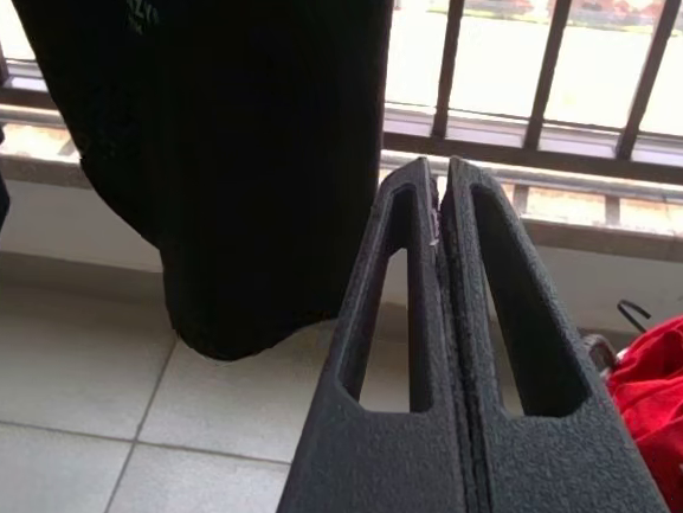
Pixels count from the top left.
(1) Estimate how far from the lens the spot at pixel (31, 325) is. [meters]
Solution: 1.230 m.
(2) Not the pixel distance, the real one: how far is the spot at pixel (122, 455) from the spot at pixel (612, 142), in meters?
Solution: 0.810 m.
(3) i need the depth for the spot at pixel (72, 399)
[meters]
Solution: 1.144 m.
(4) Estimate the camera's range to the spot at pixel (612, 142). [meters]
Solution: 1.054 m.
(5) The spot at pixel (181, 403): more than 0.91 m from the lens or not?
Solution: Yep.
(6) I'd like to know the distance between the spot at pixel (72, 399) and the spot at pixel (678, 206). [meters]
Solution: 0.909 m.
